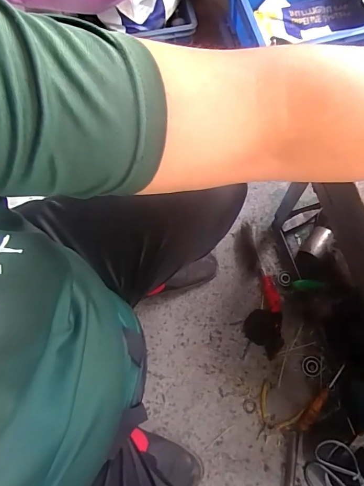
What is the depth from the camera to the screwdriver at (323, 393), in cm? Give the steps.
Edge pixels: (343, 363), (302, 431)
True span across the view: about 18.4 cm
Span in pixels = sqrt((343 - 302)^2 + (431 - 363)^2) = 79 px
Focal length: about 350 px
Depth = focal length * true span / span in pixels = 350 * 18.4 / 79 = 81.5 cm
